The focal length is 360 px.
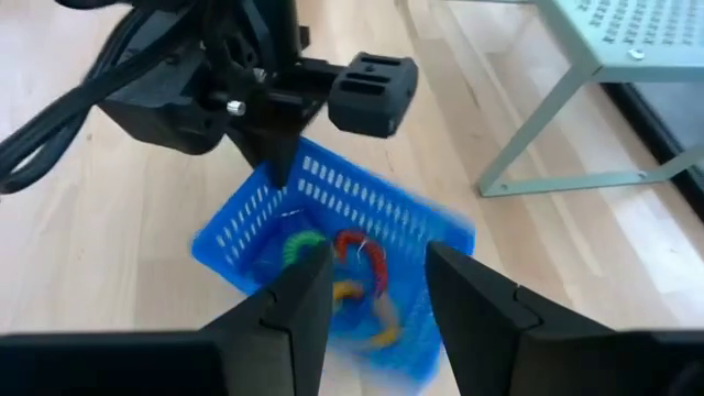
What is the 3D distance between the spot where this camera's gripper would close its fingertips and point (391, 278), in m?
0.17

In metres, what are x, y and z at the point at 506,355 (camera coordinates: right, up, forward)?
(0.028, -0.029, 0.064)

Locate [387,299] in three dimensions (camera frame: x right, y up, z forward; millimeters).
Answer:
(27, -75, 262)

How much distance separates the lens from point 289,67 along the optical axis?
188 millimetres

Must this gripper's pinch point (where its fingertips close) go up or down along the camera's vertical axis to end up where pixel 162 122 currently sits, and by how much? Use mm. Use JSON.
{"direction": "up", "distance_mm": 48}

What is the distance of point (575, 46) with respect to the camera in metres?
0.22

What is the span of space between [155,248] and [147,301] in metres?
0.04

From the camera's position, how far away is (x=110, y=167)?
0.29m

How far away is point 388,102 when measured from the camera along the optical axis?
0.16m

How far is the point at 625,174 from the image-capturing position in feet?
1.25

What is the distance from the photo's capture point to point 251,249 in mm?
254

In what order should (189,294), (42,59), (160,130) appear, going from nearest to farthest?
1. (160,130)
2. (189,294)
3. (42,59)

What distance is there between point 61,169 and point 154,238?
98 mm

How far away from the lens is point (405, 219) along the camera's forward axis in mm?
244

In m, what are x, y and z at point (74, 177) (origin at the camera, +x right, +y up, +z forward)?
(-0.216, 0.015, 0.277)

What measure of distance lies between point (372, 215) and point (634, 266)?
0.848ft

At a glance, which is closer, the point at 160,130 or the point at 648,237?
the point at 160,130

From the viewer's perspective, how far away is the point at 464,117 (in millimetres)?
383

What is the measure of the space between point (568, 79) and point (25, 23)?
0.48m

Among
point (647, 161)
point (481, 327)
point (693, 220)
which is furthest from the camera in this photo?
point (647, 161)

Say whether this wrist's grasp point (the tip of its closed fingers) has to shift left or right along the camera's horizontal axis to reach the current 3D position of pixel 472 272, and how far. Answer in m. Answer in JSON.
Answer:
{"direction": "right", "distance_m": 0.018}

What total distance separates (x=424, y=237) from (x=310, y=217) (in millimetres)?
90

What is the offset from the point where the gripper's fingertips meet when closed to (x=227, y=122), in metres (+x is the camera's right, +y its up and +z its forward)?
(-0.063, 0.050, 0.044)

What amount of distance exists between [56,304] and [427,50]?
42.7 cm

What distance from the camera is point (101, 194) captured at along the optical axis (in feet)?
0.90

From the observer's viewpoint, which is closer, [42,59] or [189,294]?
[189,294]

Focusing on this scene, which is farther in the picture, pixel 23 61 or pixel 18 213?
pixel 23 61
